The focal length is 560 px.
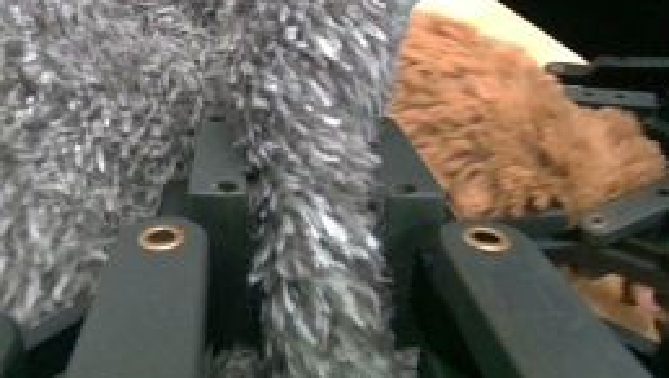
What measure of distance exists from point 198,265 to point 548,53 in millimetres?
417

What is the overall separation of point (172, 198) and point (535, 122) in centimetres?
14.1

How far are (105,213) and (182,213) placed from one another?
27mm

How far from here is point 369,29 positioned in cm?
9.5

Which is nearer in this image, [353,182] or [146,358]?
[146,358]

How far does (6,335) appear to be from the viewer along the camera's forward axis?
57 mm

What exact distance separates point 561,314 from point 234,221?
0.142 feet

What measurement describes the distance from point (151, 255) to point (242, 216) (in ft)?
0.052

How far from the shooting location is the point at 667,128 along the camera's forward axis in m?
0.206

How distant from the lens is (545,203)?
0.628ft

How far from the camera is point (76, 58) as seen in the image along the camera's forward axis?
124mm

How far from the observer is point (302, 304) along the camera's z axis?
8.0 cm

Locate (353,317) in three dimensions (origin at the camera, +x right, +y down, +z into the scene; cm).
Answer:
(0.2, 1.8, 8.1)

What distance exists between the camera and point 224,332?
86 mm

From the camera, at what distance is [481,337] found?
6.6 centimetres

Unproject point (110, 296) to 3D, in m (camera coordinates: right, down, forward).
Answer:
(-0.026, 0.012, 0.063)

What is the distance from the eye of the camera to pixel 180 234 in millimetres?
76

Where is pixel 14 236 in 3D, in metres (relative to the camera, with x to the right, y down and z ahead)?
(-0.058, 0.009, 0.095)

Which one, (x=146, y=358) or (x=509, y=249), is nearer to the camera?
(x=146, y=358)

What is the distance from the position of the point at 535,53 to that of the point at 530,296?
0.393m
